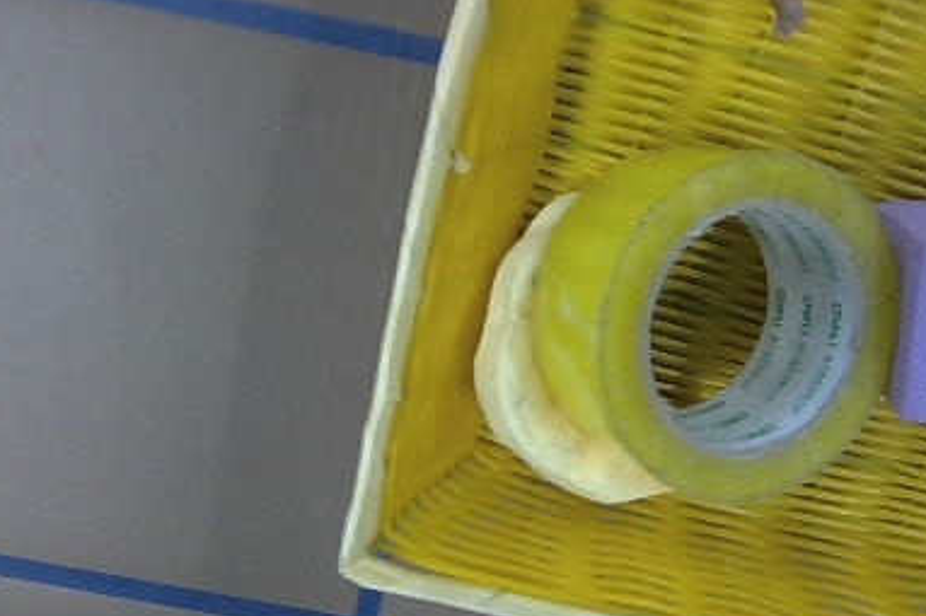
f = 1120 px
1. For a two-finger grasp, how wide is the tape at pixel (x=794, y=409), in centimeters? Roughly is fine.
~13 centimeters
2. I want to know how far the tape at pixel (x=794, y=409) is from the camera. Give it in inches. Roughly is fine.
~14 inches
